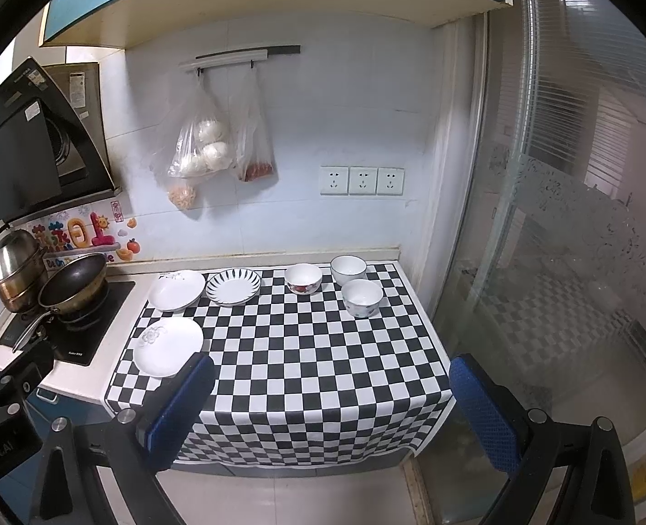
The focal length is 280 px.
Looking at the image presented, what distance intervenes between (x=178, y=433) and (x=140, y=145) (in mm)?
948

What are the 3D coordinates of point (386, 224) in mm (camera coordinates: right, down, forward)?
(222, -133, 965)

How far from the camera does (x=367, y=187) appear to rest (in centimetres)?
88.2

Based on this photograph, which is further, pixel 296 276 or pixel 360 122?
pixel 296 276

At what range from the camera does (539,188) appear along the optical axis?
44.2cm

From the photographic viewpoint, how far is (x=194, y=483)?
0.911 m

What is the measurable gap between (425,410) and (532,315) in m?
0.341

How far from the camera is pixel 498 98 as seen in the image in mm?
498

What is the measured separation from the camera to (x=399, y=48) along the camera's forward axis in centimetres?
62.5

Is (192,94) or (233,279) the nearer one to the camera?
(192,94)

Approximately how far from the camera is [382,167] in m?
0.847

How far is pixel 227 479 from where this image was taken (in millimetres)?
957

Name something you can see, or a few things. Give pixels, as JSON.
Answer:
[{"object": "glass door", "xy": [562, 239]}]

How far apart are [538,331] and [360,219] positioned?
25.91 inches

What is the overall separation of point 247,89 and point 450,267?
0.810 metres

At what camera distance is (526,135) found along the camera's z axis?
0.444 m

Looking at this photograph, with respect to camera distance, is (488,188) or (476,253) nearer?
(488,188)

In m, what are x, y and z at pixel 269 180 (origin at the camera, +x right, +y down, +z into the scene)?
(-0.169, -0.257, 0.843)
